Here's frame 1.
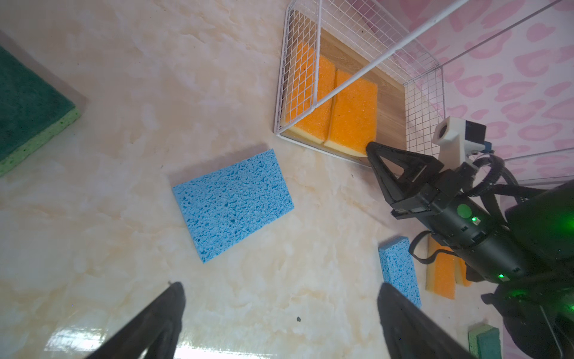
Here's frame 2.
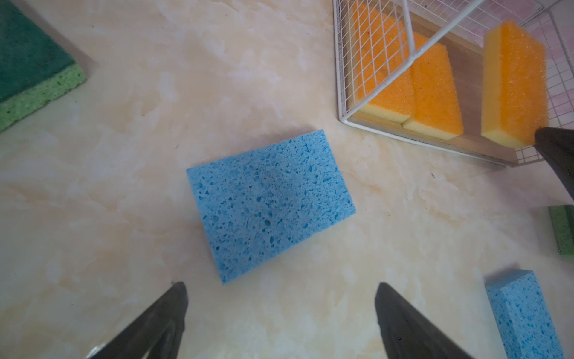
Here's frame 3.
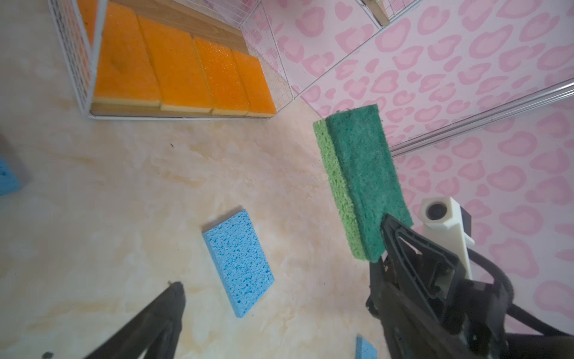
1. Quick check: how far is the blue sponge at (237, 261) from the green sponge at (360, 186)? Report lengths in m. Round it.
0.21 metres.
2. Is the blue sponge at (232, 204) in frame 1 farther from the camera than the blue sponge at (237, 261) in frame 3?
No.
